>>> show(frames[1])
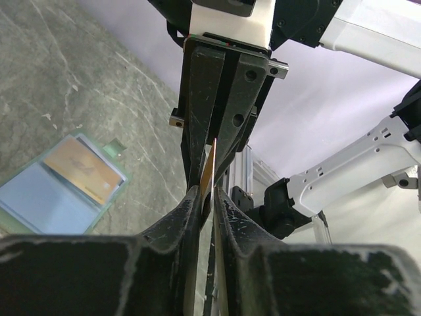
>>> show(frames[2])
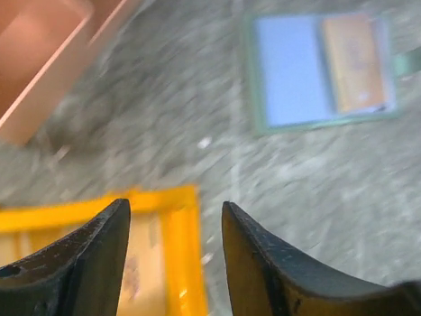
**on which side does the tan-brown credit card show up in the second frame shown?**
Right.

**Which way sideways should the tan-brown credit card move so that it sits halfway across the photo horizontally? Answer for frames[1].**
Right.

